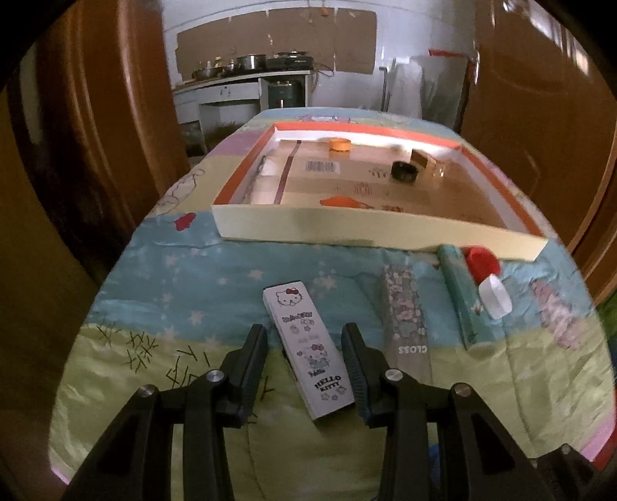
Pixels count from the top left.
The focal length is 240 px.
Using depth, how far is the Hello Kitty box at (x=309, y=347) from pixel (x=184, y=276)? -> Straight-line distance, the Hello Kitty box at (x=309, y=347) to pixel (x=184, y=276): 10.1 centimeters.
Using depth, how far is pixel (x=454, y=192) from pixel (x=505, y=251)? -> Straight-line distance, pixel (x=454, y=192) to pixel (x=505, y=251): 10.5 centimeters.
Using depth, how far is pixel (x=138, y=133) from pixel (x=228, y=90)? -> Straight-line distance, pixel (x=138, y=133) to pixel (x=228, y=90): 159.8 centimeters.
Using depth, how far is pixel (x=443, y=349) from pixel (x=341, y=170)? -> Straight-line distance, pixel (x=443, y=349) to pixel (x=341, y=170): 20.0 centimeters.
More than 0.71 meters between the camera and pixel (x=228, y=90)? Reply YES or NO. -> YES.
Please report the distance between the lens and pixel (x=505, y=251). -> Seen from the camera, pixel (x=505, y=251) lies at a depth of 15.2 centimeters.
